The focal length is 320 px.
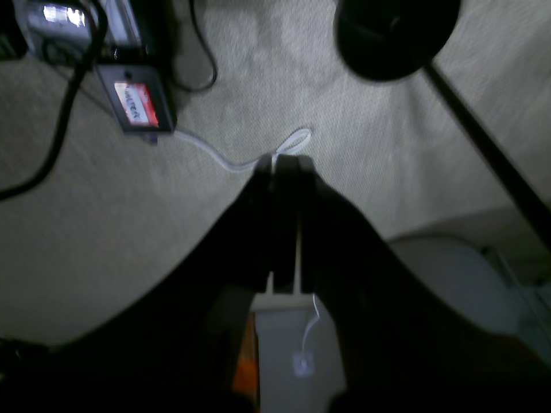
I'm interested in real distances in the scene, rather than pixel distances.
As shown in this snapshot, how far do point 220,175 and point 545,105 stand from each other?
78.9 cm

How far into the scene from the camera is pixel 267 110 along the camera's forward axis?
66.2 cm

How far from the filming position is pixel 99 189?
0.803 m

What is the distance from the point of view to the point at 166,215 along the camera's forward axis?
89.9 cm

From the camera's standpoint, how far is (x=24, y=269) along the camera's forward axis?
41.49 inches

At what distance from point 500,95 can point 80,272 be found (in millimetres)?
1317

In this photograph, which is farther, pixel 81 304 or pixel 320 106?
pixel 81 304

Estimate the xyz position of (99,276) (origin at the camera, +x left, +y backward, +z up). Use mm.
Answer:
(605, -1116, -241)

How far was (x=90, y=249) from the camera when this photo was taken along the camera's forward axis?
998 mm

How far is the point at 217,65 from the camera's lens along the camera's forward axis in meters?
0.585

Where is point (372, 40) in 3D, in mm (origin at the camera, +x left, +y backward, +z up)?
(-173, -549, 295)

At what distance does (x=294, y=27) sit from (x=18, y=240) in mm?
958

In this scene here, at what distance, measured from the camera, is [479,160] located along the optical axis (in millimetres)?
821

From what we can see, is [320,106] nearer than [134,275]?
Yes

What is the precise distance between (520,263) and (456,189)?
2.417 feet

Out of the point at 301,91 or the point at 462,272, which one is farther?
the point at 462,272

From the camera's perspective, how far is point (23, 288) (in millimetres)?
1142

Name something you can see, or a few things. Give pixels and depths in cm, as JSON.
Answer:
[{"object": "red-labelled box", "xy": [135, 105], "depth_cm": 54.2}]
